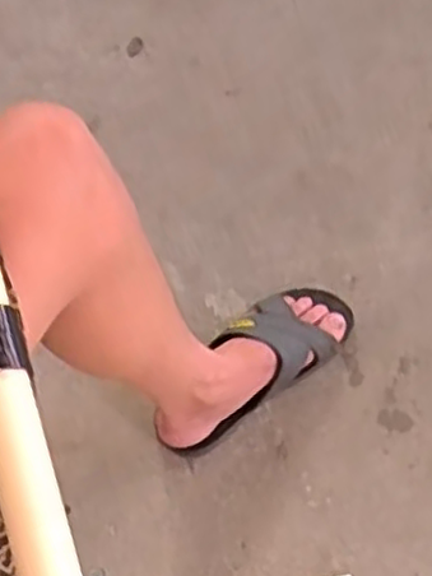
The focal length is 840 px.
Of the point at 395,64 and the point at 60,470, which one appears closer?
the point at 60,470

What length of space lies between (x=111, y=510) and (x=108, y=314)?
37.8cm

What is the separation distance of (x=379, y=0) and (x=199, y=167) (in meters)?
0.352

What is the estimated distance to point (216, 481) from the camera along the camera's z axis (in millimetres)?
886

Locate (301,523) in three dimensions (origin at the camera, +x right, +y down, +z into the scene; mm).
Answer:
(91, 248, 876)

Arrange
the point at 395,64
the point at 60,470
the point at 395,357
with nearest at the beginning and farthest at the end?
the point at 60,470 < the point at 395,357 < the point at 395,64

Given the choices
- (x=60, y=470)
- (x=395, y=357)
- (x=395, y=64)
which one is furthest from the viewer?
(x=395, y=64)

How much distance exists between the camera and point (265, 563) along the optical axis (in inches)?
33.53

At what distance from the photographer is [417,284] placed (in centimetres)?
99.3

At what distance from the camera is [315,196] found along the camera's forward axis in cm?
100.2

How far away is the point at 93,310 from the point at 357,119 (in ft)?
2.170

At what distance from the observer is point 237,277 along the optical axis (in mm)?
986

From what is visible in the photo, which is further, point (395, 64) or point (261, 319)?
point (395, 64)

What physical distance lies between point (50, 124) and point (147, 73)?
2.187ft

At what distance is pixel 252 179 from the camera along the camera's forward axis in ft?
3.434

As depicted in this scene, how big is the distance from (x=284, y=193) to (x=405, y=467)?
1.136 feet

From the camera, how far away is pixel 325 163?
1.067m

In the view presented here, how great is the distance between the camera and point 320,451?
0.908 m

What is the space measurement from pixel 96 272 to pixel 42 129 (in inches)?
3.55

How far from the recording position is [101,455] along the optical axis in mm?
897

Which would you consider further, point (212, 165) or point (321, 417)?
point (212, 165)

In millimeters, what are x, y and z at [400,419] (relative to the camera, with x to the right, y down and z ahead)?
(197, 143, 915)

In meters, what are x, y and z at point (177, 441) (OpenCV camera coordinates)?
(-0.039, 0.158, 0.852)
